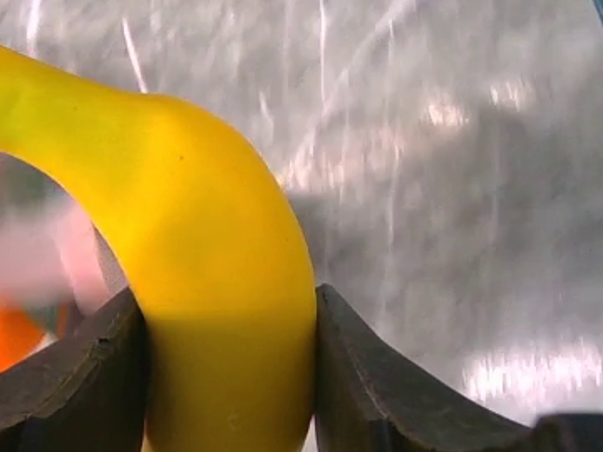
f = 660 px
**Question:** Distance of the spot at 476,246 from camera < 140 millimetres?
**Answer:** No.

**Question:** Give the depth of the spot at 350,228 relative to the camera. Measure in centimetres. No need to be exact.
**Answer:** 24 centimetres.

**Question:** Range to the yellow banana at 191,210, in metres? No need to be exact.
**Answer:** 0.10 metres.

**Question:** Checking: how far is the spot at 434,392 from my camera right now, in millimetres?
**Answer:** 87 millimetres.

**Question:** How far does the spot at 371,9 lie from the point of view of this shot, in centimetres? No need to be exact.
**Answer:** 22 centimetres.

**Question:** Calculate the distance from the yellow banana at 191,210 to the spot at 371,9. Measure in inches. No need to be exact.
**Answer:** 6 inches.

